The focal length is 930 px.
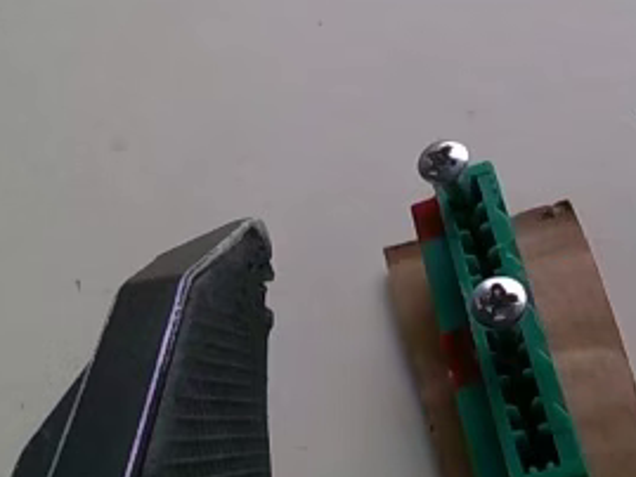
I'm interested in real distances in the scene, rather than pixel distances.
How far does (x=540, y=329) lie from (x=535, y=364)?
0.038 feet

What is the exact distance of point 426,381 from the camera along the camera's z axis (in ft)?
0.370

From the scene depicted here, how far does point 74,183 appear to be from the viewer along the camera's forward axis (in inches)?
5.72

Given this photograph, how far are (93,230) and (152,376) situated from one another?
0.236 feet

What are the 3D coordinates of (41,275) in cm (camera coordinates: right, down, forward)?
(-4.0, 0.5, 13.8)

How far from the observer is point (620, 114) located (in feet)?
0.420

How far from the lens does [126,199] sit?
141 millimetres

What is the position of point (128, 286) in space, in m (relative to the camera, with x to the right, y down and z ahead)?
(-0.017, 0.004, 0.084)

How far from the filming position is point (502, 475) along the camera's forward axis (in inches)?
4.03

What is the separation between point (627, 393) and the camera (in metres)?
0.104

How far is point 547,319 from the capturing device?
0.361 feet

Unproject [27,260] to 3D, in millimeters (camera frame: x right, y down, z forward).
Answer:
(-42, 3, 139)

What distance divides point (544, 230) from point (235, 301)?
0.138 feet

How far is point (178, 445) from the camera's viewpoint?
0.071 metres

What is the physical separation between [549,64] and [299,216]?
0.145 ft

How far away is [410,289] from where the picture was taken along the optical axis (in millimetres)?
118
